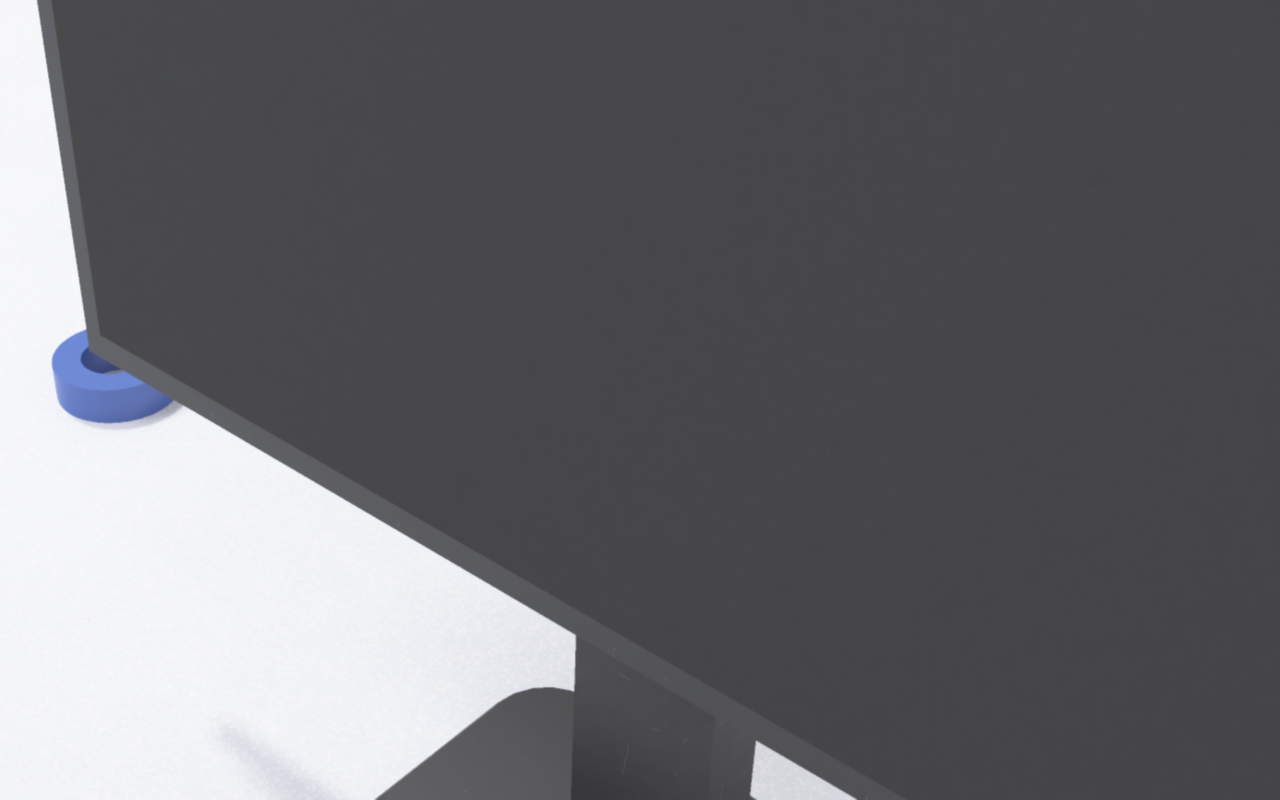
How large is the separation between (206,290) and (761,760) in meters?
0.280

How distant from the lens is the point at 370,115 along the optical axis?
53.1 cm

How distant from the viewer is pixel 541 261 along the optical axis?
1.679 ft

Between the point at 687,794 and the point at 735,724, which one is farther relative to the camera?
the point at 687,794

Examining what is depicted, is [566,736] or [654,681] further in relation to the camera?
[566,736]

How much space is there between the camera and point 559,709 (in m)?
0.734

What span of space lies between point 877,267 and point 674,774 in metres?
0.219

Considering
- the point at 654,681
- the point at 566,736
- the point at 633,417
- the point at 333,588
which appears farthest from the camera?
the point at 333,588

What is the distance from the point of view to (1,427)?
0.887 m

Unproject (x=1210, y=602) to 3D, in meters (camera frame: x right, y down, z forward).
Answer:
(0.127, 0.045, 0.419)

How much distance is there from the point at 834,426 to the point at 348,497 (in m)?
0.215

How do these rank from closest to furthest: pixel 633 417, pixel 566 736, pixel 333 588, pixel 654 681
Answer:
pixel 633 417
pixel 654 681
pixel 566 736
pixel 333 588

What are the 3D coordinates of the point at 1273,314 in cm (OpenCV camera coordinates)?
(12.7, -1.7, 37.8)

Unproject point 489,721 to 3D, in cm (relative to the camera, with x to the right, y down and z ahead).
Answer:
(-5.8, 12.4, 72.7)

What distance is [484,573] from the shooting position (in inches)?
23.38

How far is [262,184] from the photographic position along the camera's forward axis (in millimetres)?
578

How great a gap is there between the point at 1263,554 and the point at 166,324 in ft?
1.280

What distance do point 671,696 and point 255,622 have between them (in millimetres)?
268

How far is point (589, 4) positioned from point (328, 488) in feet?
0.759

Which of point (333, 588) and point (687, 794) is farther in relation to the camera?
point (333, 588)

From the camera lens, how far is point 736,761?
0.593 meters

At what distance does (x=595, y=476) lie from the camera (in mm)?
537

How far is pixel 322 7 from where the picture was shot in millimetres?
524
